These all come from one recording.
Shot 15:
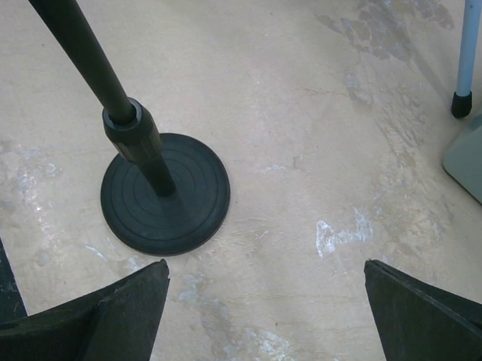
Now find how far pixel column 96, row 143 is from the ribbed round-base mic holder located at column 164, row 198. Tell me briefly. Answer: I get 87 mm.
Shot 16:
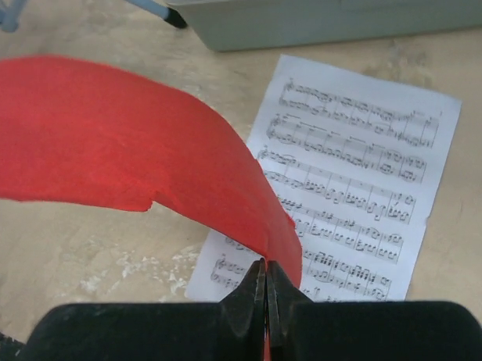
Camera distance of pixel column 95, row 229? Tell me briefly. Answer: Pixel column 95, row 229 sits about 411 mm away.
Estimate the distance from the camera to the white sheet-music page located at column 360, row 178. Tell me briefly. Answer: Looks like 351 mm.
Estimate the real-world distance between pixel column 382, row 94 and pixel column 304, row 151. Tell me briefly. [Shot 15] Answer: Estimated: 115 mm.
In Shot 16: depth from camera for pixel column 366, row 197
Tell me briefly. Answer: About 346 mm from the camera.
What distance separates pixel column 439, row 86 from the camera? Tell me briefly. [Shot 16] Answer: Estimated at 353 mm.
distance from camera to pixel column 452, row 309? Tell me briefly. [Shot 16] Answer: Roughly 32 mm from the viewpoint.
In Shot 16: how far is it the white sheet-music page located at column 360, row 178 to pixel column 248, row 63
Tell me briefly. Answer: Roughly 192 mm in a straight line.
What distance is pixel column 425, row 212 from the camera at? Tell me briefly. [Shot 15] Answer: Pixel column 425, row 212 sits about 320 mm away.
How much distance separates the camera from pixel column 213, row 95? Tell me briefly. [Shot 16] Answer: 414 mm from the camera.
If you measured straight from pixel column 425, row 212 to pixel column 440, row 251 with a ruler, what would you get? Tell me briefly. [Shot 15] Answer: The distance is about 40 mm.
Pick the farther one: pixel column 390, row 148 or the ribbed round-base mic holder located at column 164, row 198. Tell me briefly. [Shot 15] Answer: Pixel column 390, row 148 is further.
